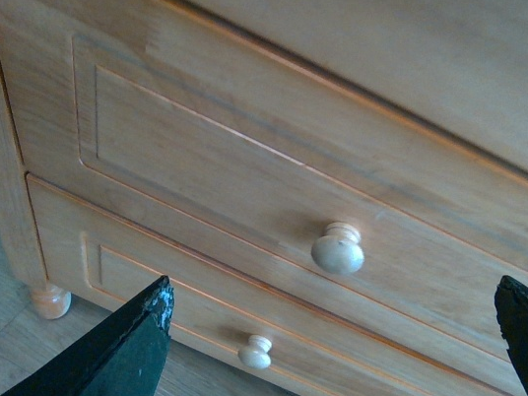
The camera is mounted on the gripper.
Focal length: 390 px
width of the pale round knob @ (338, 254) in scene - 22 mm.
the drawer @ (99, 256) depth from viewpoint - 282 mm.
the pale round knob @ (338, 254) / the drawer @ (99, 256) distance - 192 mm.
